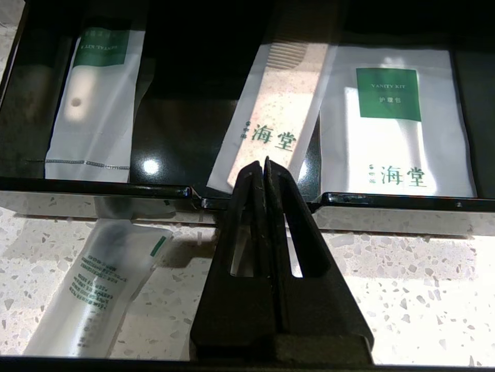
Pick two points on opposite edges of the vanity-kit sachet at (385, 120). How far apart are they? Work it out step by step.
Physical size ≈ 7.3 cm
Edges: (321, 118), (461, 123)
Size in the image = √((461 - 321)² + (123 - 118)²) = 140 px
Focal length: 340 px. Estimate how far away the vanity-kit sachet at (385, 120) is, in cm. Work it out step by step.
Depth = focal length × physical size / size in the image = 340 × 7.3 / 140 = 17.7 cm
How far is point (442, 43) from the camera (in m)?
0.195
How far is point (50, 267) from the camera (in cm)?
15.2
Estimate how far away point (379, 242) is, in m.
0.154
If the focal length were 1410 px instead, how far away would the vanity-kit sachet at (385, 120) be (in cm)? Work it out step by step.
Depth = focal length × physical size / size in the image = 1410 × 7.3 / 140 = 73.5 cm
